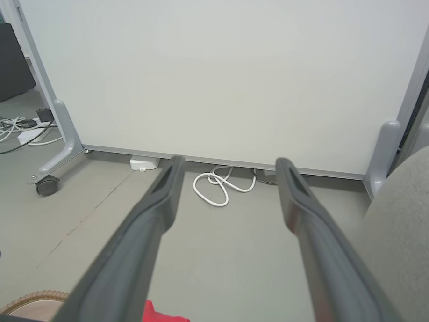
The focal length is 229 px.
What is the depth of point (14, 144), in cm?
98.0
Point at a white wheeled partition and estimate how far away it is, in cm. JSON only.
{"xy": [225, 69], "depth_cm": 54.3}
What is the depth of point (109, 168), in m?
0.810
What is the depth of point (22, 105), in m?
1.530
